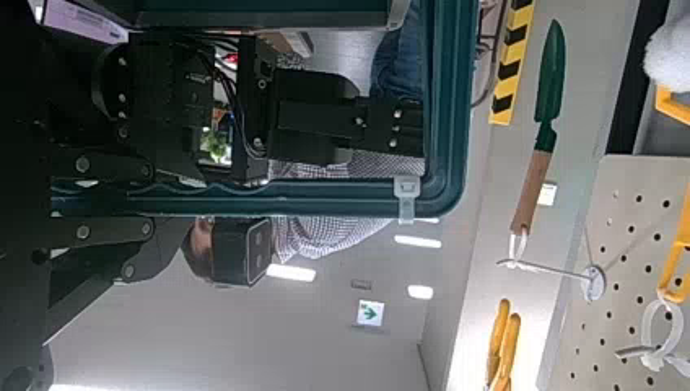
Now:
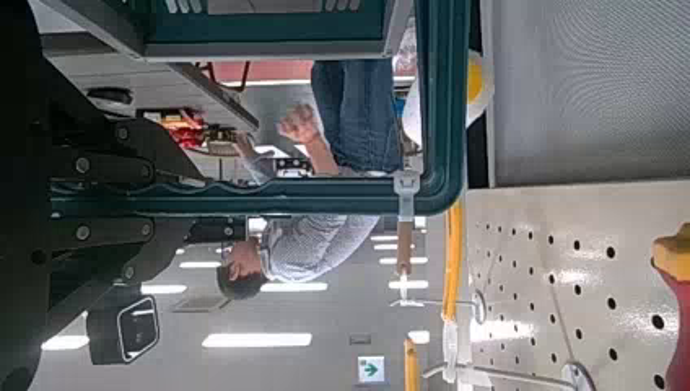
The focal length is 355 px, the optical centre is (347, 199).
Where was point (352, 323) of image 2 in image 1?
[356, 268]
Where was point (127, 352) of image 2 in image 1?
[252, 274]
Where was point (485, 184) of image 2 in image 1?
[627, 150]
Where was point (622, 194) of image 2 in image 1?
out of view
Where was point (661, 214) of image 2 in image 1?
out of view
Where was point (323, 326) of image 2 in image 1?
[327, 266]
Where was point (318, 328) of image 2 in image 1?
[322, 267]
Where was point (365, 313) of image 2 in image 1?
[370, 261]
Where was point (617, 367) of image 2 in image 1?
out of view
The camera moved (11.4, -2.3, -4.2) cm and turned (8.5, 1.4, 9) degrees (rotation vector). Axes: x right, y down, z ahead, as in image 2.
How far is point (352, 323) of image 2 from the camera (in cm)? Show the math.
Same point in image 1: (356, 268)
Lens distortion: small
Corrected for the turn = (356, 268) rotated by (-8.5, -1.4, -9) degrees = (363, 323)
Shift in x = 363 - 352 = 11 px
Pixels from centre = 363 - 347 = 16 px
Depth = (focal length * move right - pixels from centre * move ahead) / shift = (355 * 11.4 - 16 * (-4.2)) / 11 = (4047 - (-67.2)) / 11 = 4114.2 / 11 = 374.0 cm
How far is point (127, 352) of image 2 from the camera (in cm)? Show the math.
Same point in image 1: (252, 274)
Lens distortion: small
Corrected for the turn = (252, 274) rotated by (-8.5, -1.4, -9) degrees = (256, 347)
Shift in x = 256 - 127 = 129 px
Pixels from centre = 256 - 347 = -91 px
Depth = (focal length * move right - pixels from centre * move ahead) / shift = (355 * 11.4 - (-91) * (-4.2)) / 129 = (4047 - 382.2) / 129 = 3664.8 / 129 = 28.4 cm
